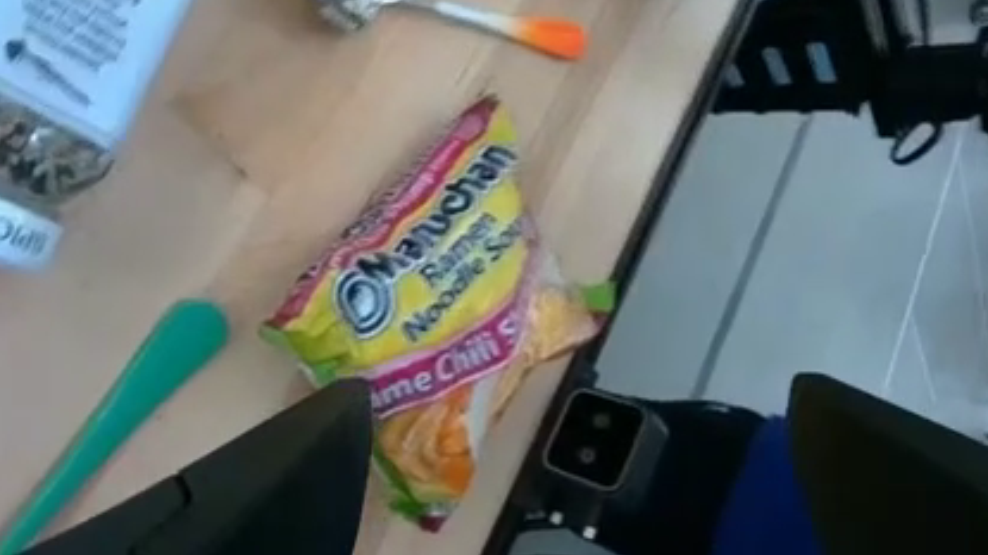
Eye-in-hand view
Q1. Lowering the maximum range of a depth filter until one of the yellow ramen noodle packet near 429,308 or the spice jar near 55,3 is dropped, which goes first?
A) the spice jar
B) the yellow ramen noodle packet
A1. B

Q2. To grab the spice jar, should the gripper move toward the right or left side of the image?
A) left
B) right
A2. A

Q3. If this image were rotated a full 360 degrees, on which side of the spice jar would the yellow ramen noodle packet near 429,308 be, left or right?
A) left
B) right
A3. B

